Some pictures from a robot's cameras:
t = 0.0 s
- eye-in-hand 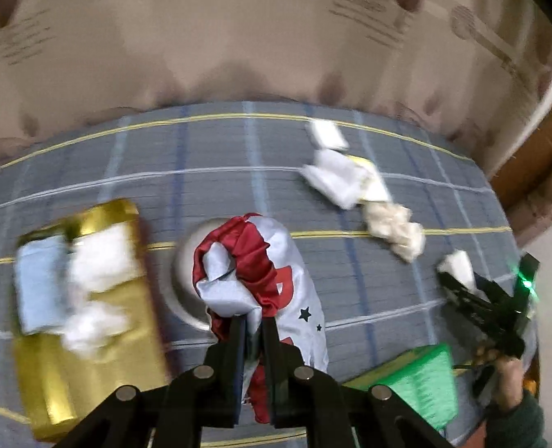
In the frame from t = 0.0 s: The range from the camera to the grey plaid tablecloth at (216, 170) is 329 mm.
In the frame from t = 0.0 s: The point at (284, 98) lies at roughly 415 mm from the camera.
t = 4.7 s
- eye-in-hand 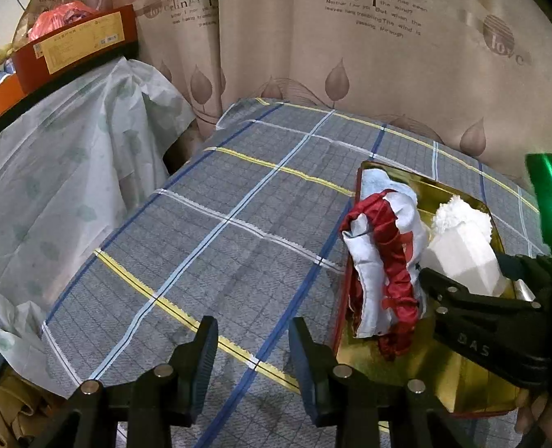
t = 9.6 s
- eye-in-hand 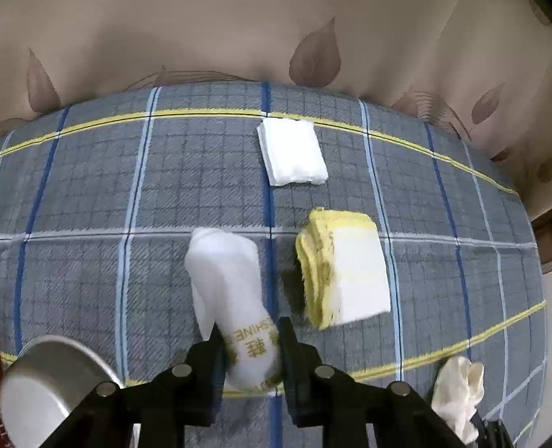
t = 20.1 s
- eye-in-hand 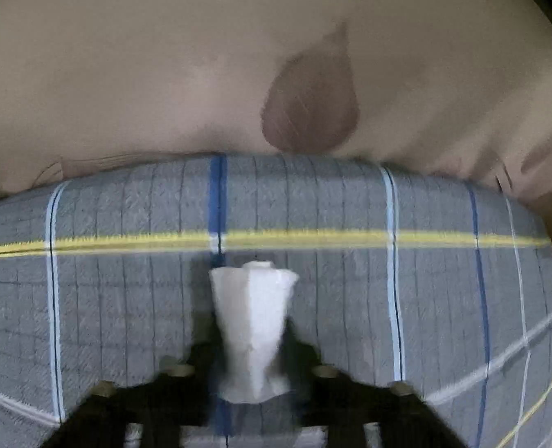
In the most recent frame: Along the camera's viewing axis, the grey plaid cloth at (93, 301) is 106 mm out.
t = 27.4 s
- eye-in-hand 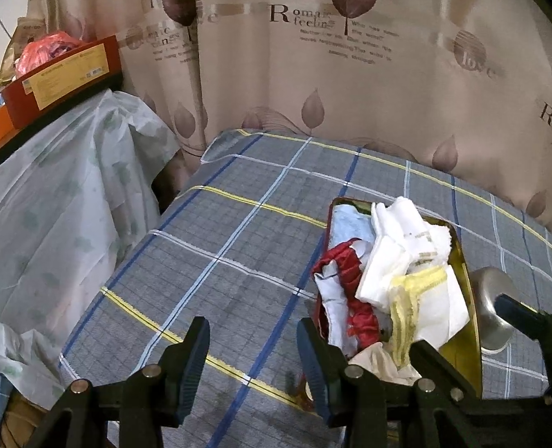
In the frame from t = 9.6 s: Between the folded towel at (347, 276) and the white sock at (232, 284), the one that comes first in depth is the white sock.
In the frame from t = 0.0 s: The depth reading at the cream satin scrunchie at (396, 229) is 297 mm.
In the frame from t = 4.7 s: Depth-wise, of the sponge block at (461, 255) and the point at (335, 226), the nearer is the sponge block at (461, 255).
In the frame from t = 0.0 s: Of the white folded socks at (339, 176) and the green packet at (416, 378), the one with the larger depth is the white folded socks.
